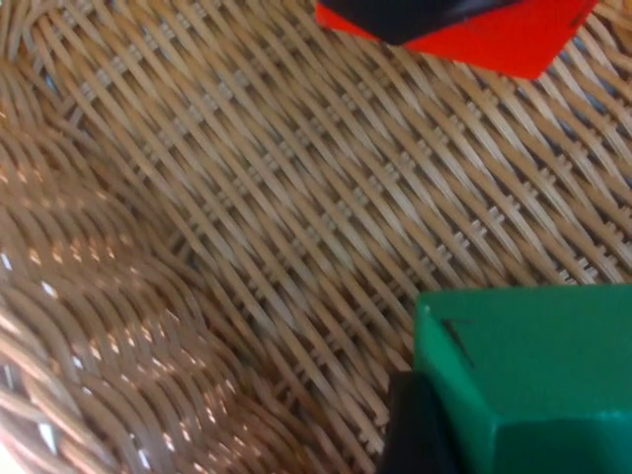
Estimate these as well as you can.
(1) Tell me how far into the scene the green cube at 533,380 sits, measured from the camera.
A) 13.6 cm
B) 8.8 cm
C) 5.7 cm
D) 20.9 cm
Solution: B
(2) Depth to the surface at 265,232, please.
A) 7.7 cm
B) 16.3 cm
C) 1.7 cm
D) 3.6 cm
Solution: B
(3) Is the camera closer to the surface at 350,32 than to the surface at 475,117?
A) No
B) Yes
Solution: B
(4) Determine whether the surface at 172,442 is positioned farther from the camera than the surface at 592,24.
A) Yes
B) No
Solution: B
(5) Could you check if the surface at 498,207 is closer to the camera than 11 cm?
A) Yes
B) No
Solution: B
